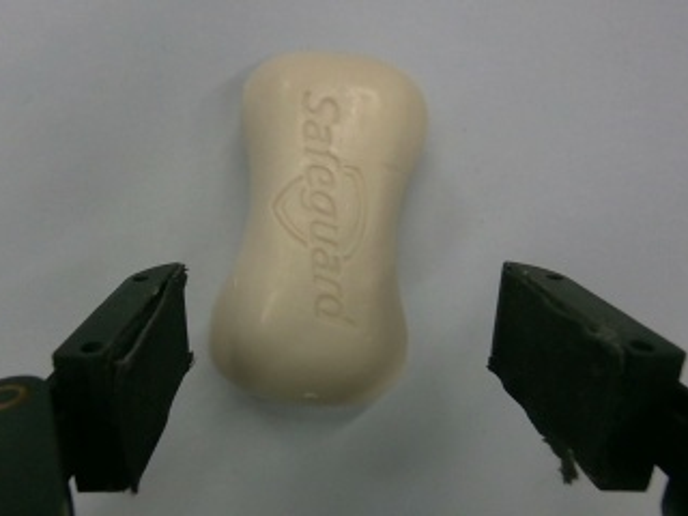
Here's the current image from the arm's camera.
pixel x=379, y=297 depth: 4 in
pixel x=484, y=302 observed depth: 6 in
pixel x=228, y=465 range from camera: 5 in
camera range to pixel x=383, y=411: 6 in
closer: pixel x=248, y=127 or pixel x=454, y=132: Pixel x=248, y=127
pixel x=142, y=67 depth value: 5 in
